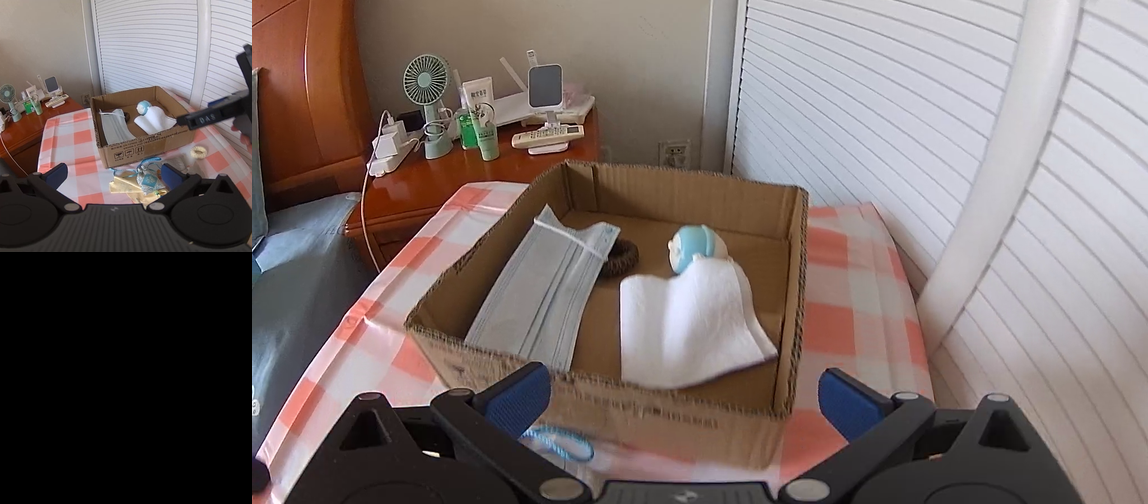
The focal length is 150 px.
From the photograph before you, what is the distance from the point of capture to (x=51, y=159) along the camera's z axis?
1.169 ft

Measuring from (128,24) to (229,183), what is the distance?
0.814 m

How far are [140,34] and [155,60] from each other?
161 mm

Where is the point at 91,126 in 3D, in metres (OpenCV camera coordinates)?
(-0.115, 0.001, 0.470)

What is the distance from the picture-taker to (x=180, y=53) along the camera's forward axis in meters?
0.526

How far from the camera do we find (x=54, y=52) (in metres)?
0.786

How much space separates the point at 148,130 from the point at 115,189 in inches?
7.28

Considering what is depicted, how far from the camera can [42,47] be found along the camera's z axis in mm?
712

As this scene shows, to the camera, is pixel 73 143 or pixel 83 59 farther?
pixel 83 59

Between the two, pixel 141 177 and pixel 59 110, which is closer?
pixel 141 177

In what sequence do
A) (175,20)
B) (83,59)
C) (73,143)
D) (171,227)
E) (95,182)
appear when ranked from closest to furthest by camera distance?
(171,227), (95,182), (73,143), (175,20), (83,59)

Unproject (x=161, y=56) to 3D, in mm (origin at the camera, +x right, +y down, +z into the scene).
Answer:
(172, -322, 609)

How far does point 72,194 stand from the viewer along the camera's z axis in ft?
0.927

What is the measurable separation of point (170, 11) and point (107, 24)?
46.0 cm

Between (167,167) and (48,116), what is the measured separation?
673mm

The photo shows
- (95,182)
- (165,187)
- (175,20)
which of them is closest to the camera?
(165,187)

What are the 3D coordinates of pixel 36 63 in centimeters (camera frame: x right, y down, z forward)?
(-56.5, -41.2, 73.4)

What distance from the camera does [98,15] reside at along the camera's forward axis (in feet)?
2.475

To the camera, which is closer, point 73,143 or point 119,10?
point 73,143

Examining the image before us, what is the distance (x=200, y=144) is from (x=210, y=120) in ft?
0.827

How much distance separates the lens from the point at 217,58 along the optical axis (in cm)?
38.8

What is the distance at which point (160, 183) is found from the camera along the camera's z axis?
0.910 ft

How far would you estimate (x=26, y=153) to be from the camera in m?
0.549
